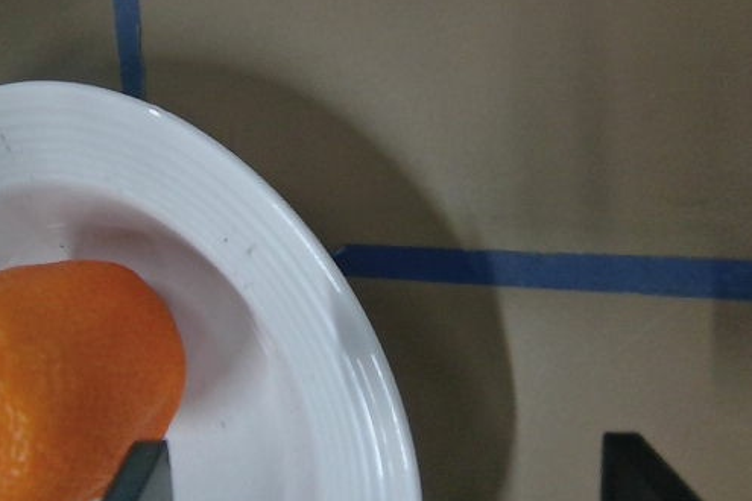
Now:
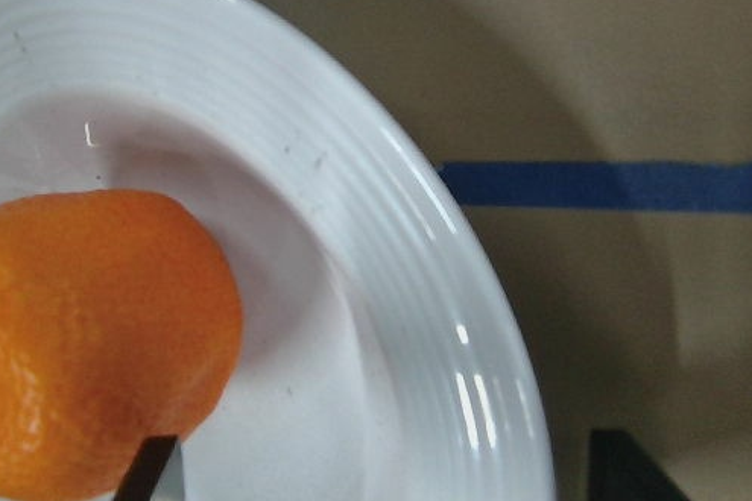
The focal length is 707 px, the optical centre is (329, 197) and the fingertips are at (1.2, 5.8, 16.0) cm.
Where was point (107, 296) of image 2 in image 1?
[82, 353]
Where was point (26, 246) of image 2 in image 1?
[17, 314]
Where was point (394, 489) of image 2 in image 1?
out of view
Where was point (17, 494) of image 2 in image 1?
out of view
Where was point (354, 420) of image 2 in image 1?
[276, 448]
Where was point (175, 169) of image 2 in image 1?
[130, 244]
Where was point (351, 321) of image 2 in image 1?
[274, 368]
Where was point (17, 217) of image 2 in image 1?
[7, 288]
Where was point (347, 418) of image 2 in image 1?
[270, 446]
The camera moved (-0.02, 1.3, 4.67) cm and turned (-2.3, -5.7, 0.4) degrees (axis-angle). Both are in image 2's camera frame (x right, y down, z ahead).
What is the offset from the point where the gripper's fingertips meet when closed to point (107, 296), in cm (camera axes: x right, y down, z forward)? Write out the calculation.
In image 1: (82, 353)
Lens distortion: small
Without the rotation = (82, 353) rotated by (2.3, 5.7, -0.4) degrees = (161, 321)
Parallax in x = 161 - 107 = 54 px
Pixels from centre = 161 - 329 = -168 px
Depth = (focal length × move right - pixels from centre × move ahead) / parallax = (707 × (-0.02) - (-168) × 4.67) / 54 = (-14.14 - (-784.56)) / 54 = 770.42 / 54 = 14.3 cm
Right of the camera = (x - centre x) × depth / focal length = (107 - 329) × 14.3 / 707 = -4.5 cm
Down from the camera = (y - centre y) × depth / focal length = (296 - 197) × 14.3 / 707 = 2.0 cm
Offset = (right, down, depth) - fingertips = (-4.5, 2.0, 14.3) - (1.2, 5.8, 16.0) = (-5.7, -3.8, -1.7) cm
Is that point where the fingertips would close? no
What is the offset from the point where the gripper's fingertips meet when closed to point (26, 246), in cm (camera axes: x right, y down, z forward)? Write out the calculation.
In image 1: (17, 314)
Lens distortion: small
Without the rotation = (17, 314) rotated by (2.3, 5.7, -0.4) degrees = (100, 283)
Parallax in x = 100 - 26 = 74 px
Pixels from centre = 100 - 329 = -229 px
Depth = (focal length × move right - pixels from centre × move ahead) / parallax = (707 × (-0.02) - (-229) × 4.67) / 74 = (-14.14 - (-1069.43)) / 74 = 1055.29 / 74 = 14.3 cm
Right of the camera = (x - centre x) × depth / focal length = (26 - 329) × 14.3 / 707 = -6.1 cm
Down from the camera = (y - centre y) × depth / focal length = (246 - 197) × 14.3 / 707 = 1.0 cm
Offset = (right, down, depth) - fingertips = (-6.1, 1.0, 14.3) - (1.2, 5.8, 16.0) = (-7.3, -4.8, -1.7) cm
Is that point where the fingertips would close? no
